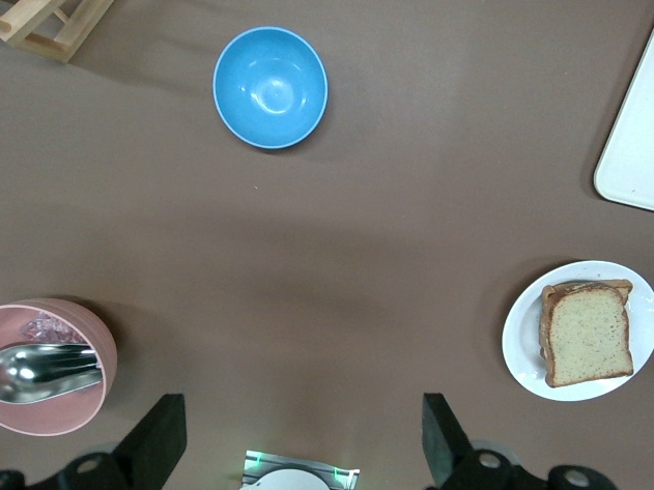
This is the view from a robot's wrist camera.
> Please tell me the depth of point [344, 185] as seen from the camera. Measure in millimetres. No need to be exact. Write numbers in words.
five hundred fifty-three millimetres
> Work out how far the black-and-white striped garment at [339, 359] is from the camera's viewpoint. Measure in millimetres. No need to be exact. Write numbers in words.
not visible
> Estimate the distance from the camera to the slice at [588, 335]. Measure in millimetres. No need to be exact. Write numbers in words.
five hundred thirty-eight millimetres
